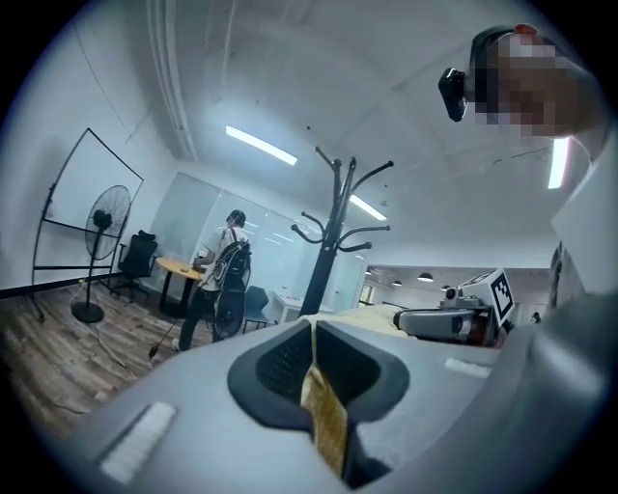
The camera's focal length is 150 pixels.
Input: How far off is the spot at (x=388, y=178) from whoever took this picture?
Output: 273.2 cm
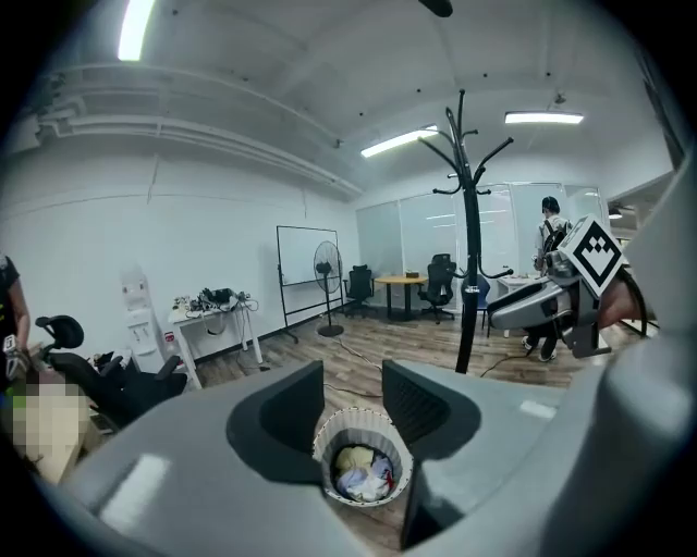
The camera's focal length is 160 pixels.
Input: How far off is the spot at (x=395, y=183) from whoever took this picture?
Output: 310.7 cm
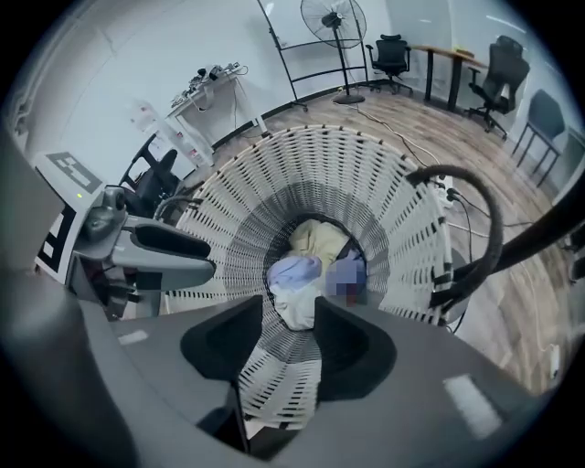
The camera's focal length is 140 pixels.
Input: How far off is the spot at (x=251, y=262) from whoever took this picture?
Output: 38.5 cm
